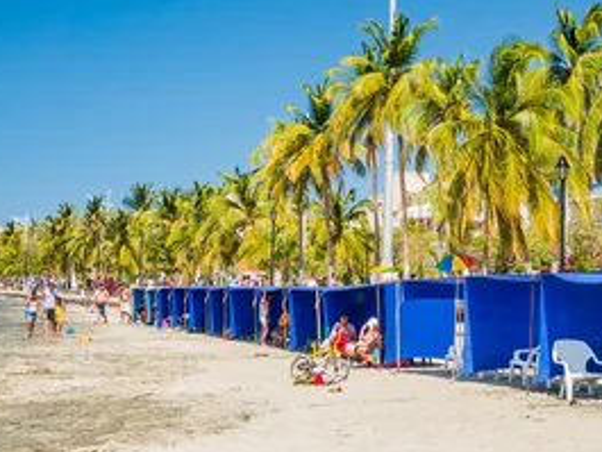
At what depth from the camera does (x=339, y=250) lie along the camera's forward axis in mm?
58397

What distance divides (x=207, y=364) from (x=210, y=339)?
1281 centimetres

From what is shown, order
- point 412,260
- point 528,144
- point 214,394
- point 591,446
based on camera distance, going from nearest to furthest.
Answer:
point 591,446, point 214,394, point 528,144, point 412,260

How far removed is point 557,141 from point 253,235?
113 ft

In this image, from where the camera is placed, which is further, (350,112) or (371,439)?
(350,112)

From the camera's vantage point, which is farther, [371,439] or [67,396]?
[67,396]

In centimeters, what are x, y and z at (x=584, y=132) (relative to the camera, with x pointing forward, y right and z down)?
(2645, 794, -259)

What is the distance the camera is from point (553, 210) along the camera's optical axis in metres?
28.9

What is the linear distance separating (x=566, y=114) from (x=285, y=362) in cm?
1121

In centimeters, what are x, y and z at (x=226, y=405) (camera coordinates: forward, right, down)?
(1583, -118, 286)

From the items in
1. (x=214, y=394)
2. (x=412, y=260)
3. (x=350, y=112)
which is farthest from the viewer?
(x=412, y=260)

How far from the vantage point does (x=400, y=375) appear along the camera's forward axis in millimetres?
20582

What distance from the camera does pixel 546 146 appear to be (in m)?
27.0

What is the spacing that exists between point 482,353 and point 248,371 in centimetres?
610

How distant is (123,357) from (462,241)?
11.2 meters

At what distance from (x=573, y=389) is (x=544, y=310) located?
1.46 metres

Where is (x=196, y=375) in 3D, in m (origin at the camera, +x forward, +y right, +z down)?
(21.55, -2.25, 3.24)

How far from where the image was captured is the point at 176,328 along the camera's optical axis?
4642cm

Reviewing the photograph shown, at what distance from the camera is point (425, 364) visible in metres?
23.2

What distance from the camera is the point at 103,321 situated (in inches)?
2281

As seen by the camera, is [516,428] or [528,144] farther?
[528,144]

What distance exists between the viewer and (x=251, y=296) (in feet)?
117

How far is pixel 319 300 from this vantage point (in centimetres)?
2584
